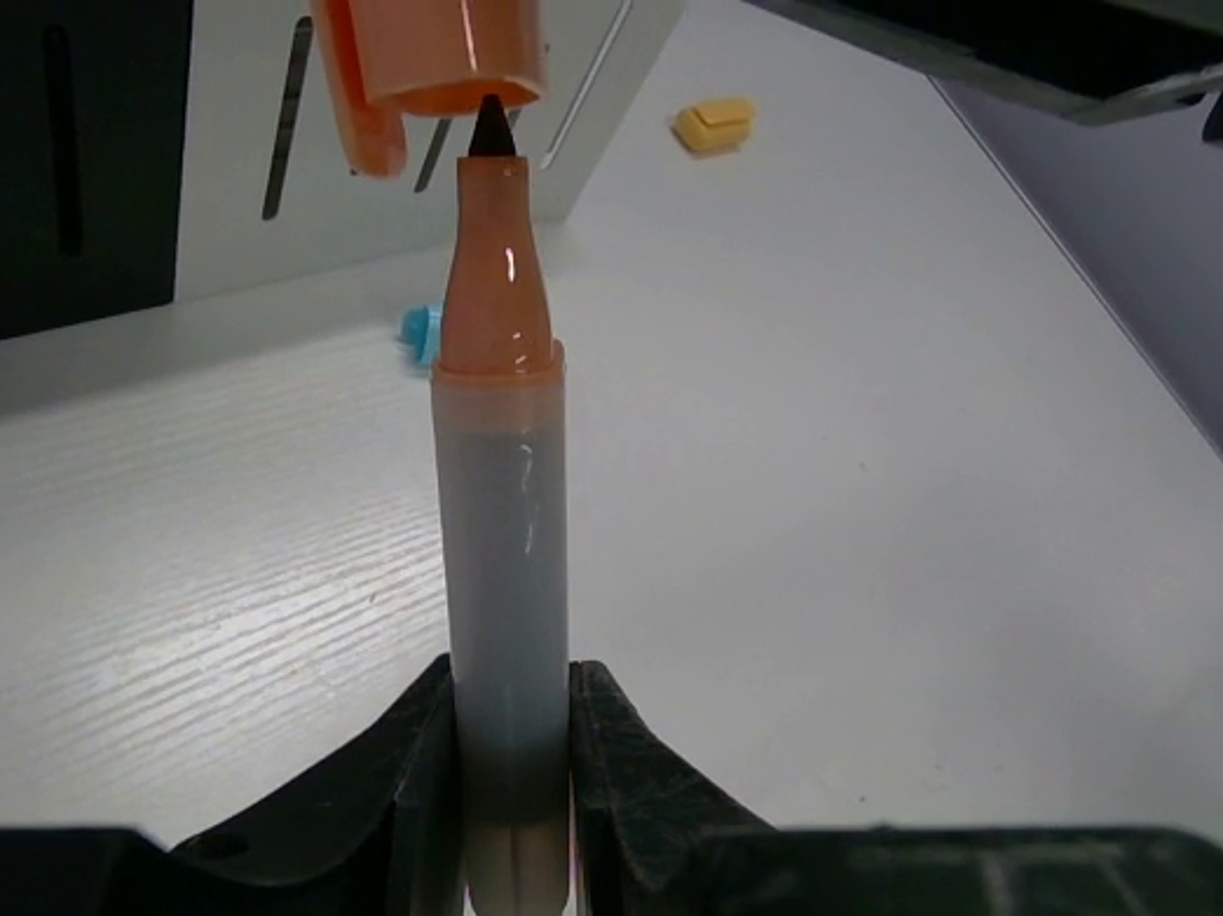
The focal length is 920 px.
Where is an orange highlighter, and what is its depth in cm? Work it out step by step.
Position in the image: (495, 385)
Edges: (443, 523), (565, 521)
Span in the image = √((565 − 443)² + (523 − 521)²) = 122 px
Actual span ≈ 1.3 cm
Distance = focal length × actual span ÷ span in the image = 920 × 1.3 ÷ 122 = 9.8 cm
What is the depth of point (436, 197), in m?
0.352
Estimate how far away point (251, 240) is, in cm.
31.6
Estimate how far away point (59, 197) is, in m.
0.257
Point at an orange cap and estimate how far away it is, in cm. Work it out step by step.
Position in the image: (397, 57)
Edges: (331, 87), (542, 87)
Span in the image = 542 − 331 = 211 px
Actual span ≈ 2.0 cm
Distance = focal length × actual span ÷ span in the image = 920 × 2.0 ÷ 211 = 8.7 cm
